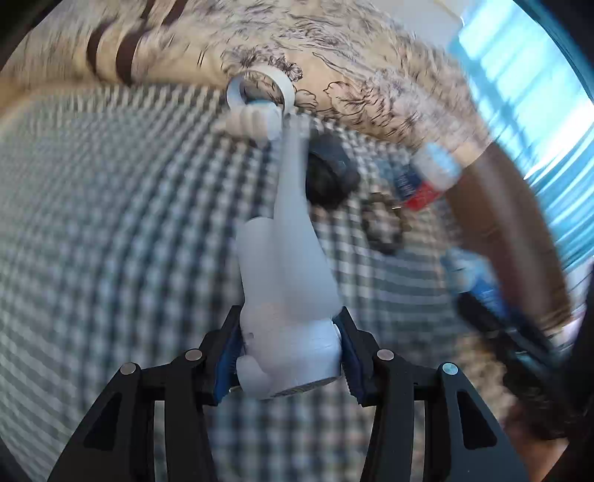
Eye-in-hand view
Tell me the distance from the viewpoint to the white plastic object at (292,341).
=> Estimated at 8.2 cm.
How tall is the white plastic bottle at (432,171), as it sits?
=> Its top is 8.2 cm up.
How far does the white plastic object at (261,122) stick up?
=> It stands 4.6 cm high.
